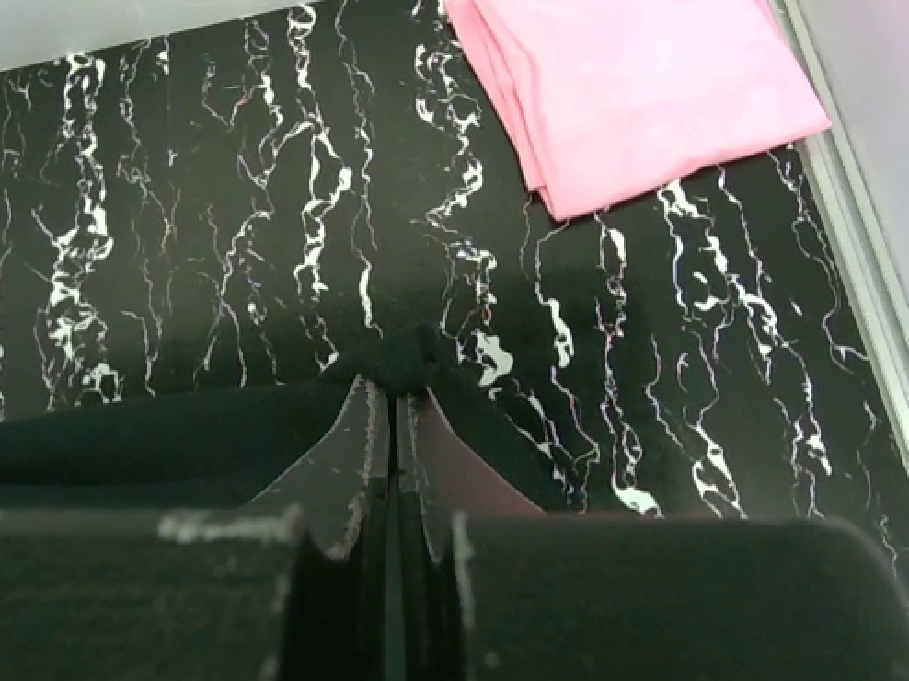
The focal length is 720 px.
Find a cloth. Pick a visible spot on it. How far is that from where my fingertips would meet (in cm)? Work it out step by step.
Where the fingertips would meet: at (392, 391), depth ≈ 14.9 cm
Cloth: at (637, 67), depth ≈ 57.3 cm
Ahead = object depth − fingertip depth = 57.3 − 14.9 = 42.4 cm
Right of the fingertips ≈ 19.1 cm
Down from the fingertips ≈ -20.3 cm
Distance = √(ahead² + right² + down²) = √(42.4² + 19.1² + (-20.3)²) = 50.7 cm
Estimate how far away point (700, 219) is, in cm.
54.7
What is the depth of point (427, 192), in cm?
58.7
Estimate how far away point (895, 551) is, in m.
0.033
